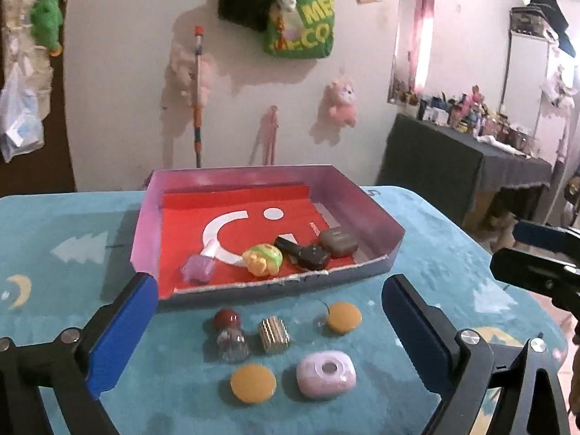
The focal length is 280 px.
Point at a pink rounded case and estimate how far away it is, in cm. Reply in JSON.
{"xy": [326, 374], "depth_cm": 19.6}
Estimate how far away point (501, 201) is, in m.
1.610
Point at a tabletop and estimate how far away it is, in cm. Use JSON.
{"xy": [43, 271], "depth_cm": 27.7}
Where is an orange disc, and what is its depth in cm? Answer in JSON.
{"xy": [253, 383], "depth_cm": 19.3}
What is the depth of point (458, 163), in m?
1.095
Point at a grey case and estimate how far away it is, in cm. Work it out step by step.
Position in the image: (338, 242)
Opposite edges: (323, 230), (352, 254)
Apparent size = sqrt((352 - 323)**2 + (254 - 230)**2) = 38 px
True size ~ 5.3 cm
Depth = focal length * true size / apparent size = 280 * 5.3 / 38 = 39.1 cm
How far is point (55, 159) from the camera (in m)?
1.034
